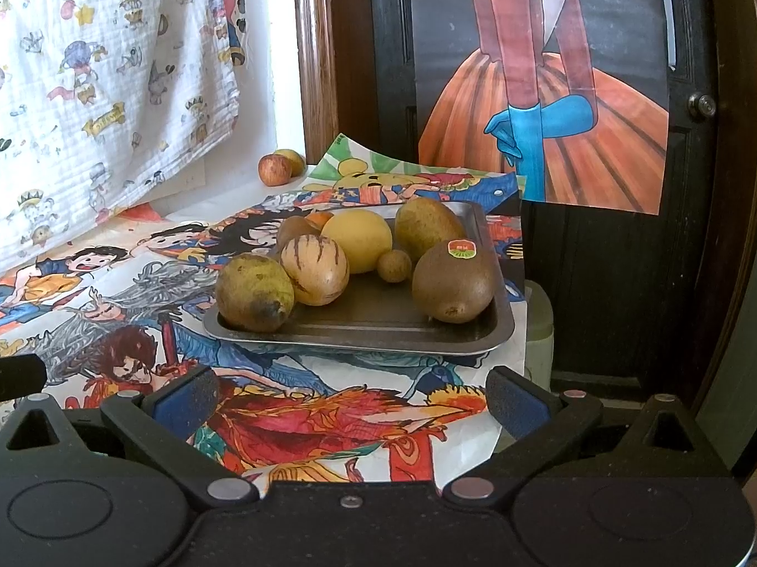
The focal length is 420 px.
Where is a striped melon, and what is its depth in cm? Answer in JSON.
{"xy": [315, 269], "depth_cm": 28.4}
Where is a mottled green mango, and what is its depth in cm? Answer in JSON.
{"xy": [254, 293], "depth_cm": 24.5}
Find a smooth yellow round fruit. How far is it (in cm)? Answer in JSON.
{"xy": [358, 240], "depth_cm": 32.9}
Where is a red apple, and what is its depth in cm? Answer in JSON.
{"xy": [274, 169], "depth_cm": 71.8}
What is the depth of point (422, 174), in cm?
72.7
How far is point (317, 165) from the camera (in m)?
0.758
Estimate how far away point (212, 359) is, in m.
0.248
